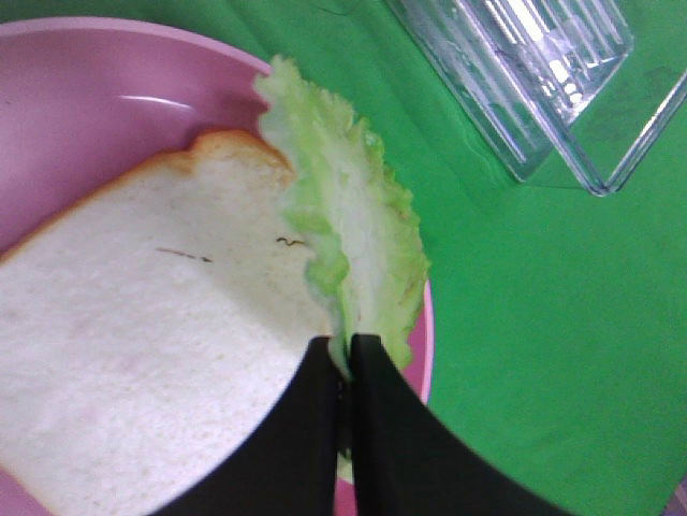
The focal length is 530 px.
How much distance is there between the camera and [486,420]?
0.857ft

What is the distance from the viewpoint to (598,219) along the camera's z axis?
0.291m

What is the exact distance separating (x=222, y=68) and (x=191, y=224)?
52 mm

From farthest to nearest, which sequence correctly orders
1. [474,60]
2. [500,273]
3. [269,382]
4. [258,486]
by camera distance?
[500,273] → [474,60] → [269,382] → [258,486]

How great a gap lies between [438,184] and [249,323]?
4.45 inches

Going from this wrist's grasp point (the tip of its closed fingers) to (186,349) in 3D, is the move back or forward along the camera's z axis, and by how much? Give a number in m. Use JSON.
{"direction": "forward", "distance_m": 0.050}

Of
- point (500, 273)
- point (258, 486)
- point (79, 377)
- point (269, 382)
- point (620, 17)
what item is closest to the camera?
point (258, 486)

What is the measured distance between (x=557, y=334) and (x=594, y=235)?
5.8 centimetres

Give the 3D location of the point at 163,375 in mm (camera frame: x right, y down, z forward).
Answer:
(-56, 44, 167)

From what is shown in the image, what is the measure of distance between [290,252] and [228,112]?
5.4 centimetres

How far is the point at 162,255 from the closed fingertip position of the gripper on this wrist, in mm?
78

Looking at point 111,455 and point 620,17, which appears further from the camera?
point 620,17

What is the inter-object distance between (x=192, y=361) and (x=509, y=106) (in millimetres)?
182

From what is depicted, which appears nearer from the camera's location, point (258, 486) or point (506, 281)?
point (258, 486)

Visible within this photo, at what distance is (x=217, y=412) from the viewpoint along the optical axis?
0.174m

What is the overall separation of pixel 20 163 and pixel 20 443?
0.085 meters

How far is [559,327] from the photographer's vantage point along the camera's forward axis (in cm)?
28.1

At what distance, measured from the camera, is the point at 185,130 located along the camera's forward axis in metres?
0.188

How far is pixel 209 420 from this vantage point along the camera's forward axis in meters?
0.173

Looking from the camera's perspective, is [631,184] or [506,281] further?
[631,184]

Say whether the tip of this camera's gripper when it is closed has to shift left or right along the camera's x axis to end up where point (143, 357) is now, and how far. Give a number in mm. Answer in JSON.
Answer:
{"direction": "left", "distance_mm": 61}

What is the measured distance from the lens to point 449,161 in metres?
0.247

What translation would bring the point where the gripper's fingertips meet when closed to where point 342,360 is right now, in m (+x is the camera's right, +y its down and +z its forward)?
(0.000, -0.007, -0.016)

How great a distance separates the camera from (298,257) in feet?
0.620

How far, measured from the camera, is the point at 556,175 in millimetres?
247

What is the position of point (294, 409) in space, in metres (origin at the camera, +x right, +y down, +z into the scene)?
(-0.008, 0.028, 0.086)

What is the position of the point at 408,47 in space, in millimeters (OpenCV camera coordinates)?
(30, -82, 235)
